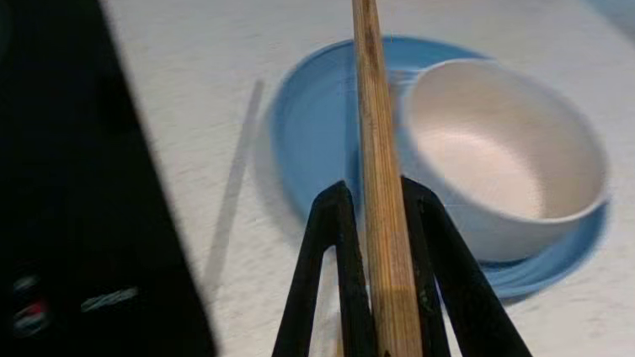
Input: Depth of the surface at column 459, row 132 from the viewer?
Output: about 35.0 cm
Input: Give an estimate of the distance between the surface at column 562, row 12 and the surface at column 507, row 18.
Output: about 6.9 cm
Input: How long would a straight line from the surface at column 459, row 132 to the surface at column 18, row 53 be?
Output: about 27.7 cm
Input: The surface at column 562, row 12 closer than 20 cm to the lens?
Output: no
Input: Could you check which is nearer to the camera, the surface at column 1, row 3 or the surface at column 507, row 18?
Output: the surface at column 1, row 3
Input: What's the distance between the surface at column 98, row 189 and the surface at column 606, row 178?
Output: about 25.9 cm
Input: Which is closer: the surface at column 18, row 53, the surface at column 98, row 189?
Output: the surface at column 98, row 189
